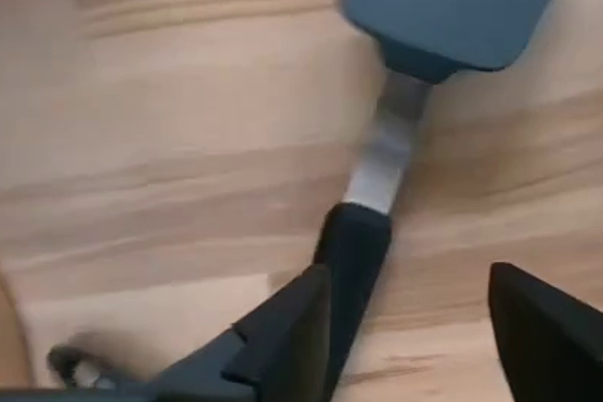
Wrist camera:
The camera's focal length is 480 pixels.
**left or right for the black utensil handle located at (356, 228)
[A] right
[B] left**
B

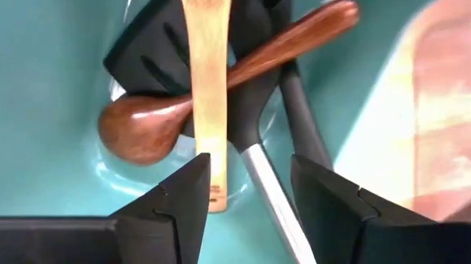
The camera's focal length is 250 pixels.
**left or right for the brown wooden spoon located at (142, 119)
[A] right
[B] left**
B

